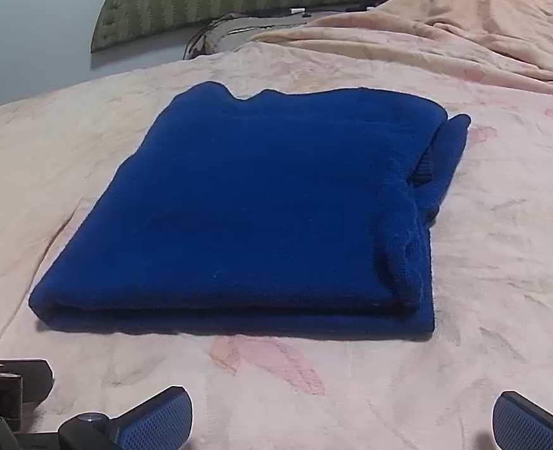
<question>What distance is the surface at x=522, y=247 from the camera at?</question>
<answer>Seen from the camera, the surface at x=522, y=247 lies at a depth of 22.2 centimeters.</answer>
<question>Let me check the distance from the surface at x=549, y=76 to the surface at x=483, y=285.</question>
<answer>Going straight from the surface at x=549, y=76 to the surface at x=483, y=285 covers 33.4 centimeters.</answer>
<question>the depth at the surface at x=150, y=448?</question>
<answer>The surface at x=150, y=448 sits 10.4 centimeters from the camera.</answer>
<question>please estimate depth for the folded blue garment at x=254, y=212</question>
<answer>The folded blue garment at x=254, y=212 lies at roughly 24.7 centimeters from the camera.</answer>
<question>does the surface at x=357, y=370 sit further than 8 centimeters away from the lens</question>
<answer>Yes</answer>
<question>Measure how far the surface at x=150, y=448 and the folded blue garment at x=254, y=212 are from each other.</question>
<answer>The surface at x=150, y=448 and the folded blue garment at x=254, y=212 are 15.6 centimeters apart.</answer>
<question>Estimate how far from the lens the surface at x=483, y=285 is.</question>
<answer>Relative to the camera, the surface at x=483, y=285 sits at a depth of 20.3 centimeters.</answer>
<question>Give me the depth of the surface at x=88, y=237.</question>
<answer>The z-distance from the camera to the surface at x=88, y=237 is 25.4 centimeters.</answer>
